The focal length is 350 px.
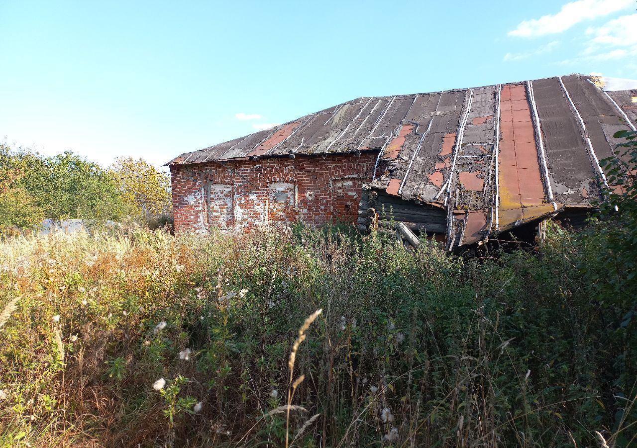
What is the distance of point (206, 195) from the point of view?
13.6m

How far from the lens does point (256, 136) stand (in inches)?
552

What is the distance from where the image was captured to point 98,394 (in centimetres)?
251

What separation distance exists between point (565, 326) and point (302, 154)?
9.67 metres

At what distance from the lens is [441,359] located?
2.55 meters

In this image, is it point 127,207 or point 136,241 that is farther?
point 127,207

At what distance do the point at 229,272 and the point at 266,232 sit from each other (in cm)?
316

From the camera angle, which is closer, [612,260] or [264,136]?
[612,260]

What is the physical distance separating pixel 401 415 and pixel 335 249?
3588 mm

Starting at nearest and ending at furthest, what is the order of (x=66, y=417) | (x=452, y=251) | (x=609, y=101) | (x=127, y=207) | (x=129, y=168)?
(x=66, y=417) → (x=452, y=251) → (x=609, y=101) → (x=127, y=207) → (x=129, y=168)

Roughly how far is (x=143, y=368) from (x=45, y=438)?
678 millimetres

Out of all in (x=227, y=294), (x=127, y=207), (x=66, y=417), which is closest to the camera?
(x=66, y=417)

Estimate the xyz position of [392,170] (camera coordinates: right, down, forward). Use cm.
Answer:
(176, -125, 832)

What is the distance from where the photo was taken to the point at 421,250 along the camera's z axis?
5375 millimetres

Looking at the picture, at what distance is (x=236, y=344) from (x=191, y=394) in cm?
42

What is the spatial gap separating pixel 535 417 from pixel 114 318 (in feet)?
10.8

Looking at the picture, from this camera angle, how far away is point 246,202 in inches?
512

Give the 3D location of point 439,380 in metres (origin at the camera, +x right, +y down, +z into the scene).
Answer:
(0.85, 1.10, 2.47)

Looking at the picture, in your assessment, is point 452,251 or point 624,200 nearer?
point 624,200

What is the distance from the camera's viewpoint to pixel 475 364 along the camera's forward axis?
2.51 metres

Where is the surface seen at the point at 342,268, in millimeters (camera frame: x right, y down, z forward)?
(289, 533, 4203)

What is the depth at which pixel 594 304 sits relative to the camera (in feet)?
8.95

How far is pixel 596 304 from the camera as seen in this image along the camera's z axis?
279 cm
